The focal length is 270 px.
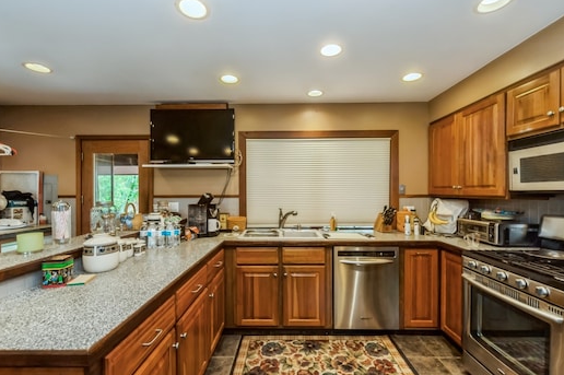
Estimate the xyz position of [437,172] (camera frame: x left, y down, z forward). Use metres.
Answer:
(-1.75, -0.17, 3.09)

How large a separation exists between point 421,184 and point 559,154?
1.56 metres

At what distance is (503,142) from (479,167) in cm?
30

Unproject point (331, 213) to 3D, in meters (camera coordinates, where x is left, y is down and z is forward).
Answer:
(-0.61, 0.32, 3.33)

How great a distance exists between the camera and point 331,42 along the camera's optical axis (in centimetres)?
193

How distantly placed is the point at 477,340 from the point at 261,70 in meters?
2.71

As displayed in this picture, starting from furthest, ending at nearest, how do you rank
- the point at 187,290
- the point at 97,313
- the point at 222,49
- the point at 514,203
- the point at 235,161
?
the point at 235,161, the point at 514,203, the point at 222,49, the point at 187,290, the point at 97,313

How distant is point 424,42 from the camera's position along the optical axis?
195 centimetres

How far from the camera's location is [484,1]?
154 cm

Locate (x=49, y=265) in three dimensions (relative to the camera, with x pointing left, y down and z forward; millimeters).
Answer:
(1181, 395, 1350)

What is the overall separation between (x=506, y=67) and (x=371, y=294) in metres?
2.23

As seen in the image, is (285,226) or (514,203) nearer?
(514,203)

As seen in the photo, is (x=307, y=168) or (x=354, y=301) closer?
(x=354, y=301)

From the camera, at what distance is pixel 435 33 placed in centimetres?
184

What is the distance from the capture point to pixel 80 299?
117 centimetres

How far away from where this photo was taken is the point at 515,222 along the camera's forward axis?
229cm

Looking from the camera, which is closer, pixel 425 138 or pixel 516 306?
pixel 516 306

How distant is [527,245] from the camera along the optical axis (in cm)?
218

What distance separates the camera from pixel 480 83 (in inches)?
96.1

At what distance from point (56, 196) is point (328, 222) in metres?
3.37

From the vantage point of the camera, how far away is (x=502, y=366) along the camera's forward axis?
176 centimetres

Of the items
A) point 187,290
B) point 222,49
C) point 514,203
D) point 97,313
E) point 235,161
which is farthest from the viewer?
point 235,161

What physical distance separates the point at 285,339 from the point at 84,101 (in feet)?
11.4
